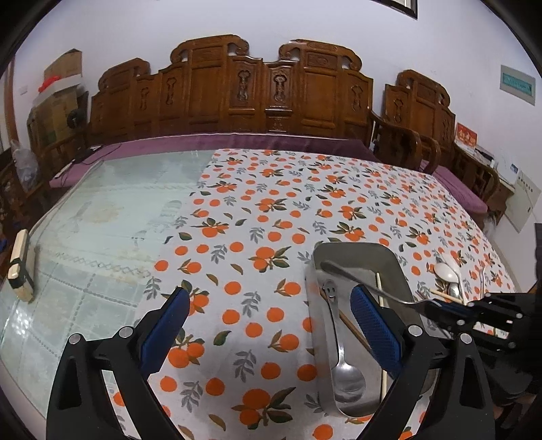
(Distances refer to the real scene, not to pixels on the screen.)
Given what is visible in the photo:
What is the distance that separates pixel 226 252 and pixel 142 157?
1.818 feet

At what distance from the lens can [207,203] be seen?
1.310ft

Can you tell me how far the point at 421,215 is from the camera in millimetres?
419

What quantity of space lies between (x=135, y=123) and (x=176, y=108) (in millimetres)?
346

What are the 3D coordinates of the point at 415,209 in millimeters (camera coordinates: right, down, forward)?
(371, -55, 439)

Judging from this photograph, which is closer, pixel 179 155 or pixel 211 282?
pixel 211 282

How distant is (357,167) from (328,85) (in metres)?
0.808

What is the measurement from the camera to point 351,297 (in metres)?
0.111

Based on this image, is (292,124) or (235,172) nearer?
(235,172)

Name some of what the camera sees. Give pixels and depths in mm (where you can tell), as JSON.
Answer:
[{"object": "wooden block", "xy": [21, 264]}, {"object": "bare glass tabletop", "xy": [101, 219]}, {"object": "steel tray", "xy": [355, 252], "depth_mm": 272}, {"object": "steel spoon", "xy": [345, 375], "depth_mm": 179}]

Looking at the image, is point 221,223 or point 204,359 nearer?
point 204,359

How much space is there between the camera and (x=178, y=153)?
60.7 centimetres

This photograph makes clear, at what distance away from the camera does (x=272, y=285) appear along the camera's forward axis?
0.888 ft

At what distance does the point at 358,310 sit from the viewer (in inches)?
3.99

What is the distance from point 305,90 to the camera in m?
1.029

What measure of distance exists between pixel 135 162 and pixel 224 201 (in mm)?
428

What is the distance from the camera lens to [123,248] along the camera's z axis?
0.303 m

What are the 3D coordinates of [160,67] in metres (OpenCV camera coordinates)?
(-0.740, -1.099, 0.928)
